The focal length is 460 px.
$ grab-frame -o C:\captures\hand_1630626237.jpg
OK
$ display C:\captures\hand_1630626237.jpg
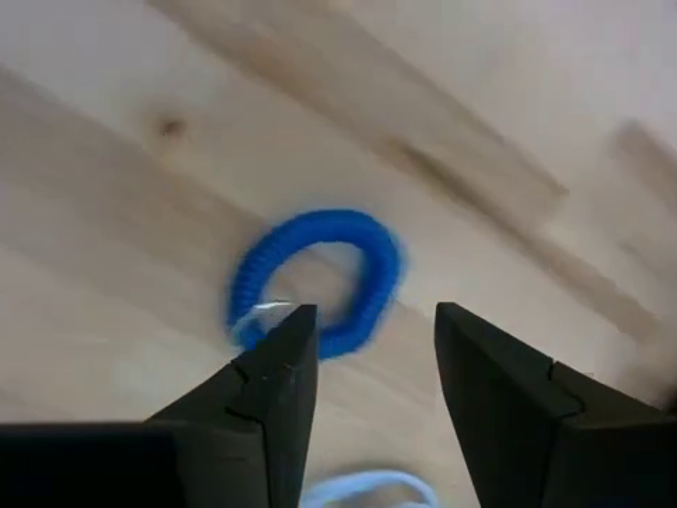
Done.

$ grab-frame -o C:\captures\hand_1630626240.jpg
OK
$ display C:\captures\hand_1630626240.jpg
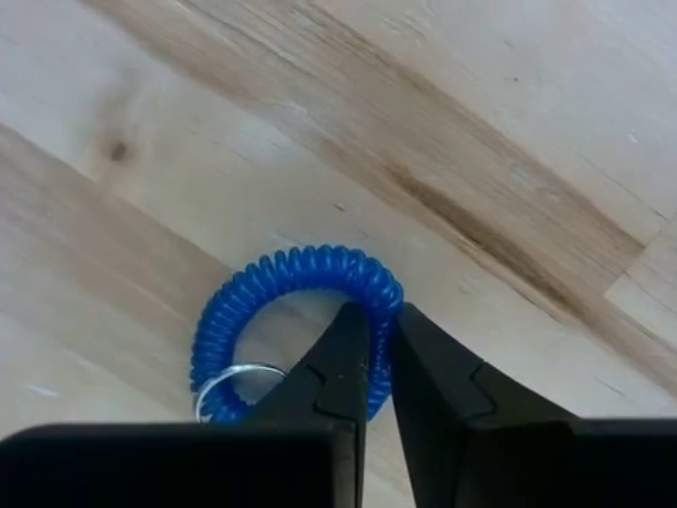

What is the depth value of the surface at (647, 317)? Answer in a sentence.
It's 102 mm away.

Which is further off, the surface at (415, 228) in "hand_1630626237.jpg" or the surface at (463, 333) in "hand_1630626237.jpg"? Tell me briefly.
The surface at (415, 228) in "hand_1630626237.jpg".

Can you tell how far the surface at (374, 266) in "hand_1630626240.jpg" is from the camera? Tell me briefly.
About 101 mm.

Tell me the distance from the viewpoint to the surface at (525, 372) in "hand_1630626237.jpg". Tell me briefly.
Estimated at 72 mm.

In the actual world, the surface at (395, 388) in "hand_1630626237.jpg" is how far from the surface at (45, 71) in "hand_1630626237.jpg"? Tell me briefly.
About 138 mm.

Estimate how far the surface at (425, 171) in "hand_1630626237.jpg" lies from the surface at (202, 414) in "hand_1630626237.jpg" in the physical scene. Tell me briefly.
Close to 96 mm.

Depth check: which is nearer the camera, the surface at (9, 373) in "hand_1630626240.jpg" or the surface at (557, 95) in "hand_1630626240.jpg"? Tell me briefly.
Should be the surface at (557, 95) in "hand_1630626240.jpg".

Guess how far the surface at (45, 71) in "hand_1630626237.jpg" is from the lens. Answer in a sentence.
It's 113 mm away.

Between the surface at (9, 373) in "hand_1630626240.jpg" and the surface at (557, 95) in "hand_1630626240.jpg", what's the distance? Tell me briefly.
About 147 mm apart.

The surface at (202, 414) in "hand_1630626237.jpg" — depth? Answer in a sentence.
It's 59 mm away.

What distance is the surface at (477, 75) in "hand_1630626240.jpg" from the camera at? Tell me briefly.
Looks like 90 mm.

